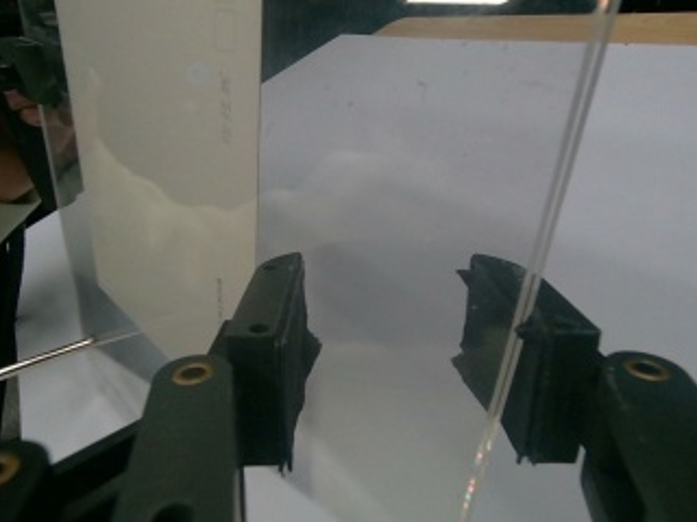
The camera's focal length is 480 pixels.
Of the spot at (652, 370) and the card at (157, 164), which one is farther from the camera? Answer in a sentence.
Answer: The card at (157, 164) lies farther out.
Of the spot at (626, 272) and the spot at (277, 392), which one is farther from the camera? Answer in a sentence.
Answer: The spot at (626, 272) lies farther out.
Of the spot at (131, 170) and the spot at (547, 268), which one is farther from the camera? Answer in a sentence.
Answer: The spot at (547, 268) lies farther out.
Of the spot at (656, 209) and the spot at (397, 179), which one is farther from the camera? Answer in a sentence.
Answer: The spot at (656, 209) lies farther out.
